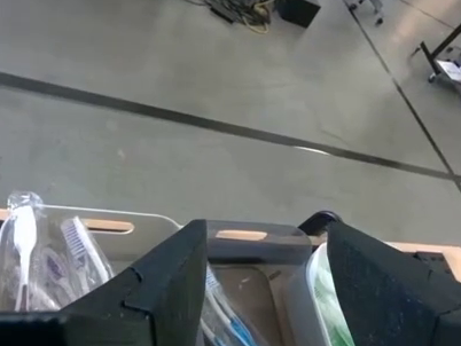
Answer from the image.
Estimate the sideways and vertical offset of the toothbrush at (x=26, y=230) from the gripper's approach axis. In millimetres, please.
165 to the left, then 79 down

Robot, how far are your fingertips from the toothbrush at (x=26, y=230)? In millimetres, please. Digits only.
233

